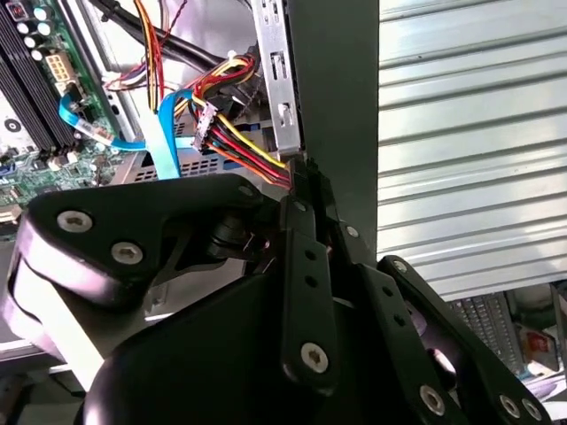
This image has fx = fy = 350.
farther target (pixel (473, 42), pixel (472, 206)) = pixel (472, 206)
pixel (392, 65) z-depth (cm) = 32.4
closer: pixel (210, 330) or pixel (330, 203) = pixel (210, 330)
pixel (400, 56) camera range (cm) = 32.0
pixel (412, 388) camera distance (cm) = 6.8
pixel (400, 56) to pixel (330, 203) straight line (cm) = 24.1
